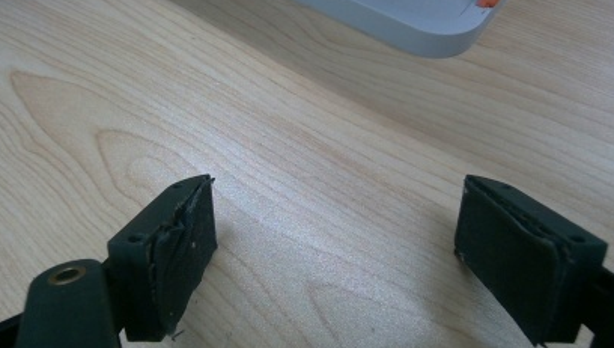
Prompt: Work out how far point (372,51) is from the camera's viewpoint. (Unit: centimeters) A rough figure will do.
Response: 14 cm, roughly.

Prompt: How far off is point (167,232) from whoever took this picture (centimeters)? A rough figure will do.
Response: I'd estimate 6 cm.

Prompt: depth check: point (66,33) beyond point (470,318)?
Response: Yes.

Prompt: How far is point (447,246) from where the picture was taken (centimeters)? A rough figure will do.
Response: Estimated at 10 cm.

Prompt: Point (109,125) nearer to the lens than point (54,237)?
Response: No.

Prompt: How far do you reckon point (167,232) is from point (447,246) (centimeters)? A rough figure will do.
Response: approx 8 cm

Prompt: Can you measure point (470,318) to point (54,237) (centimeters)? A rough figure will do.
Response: Around 13 cm.

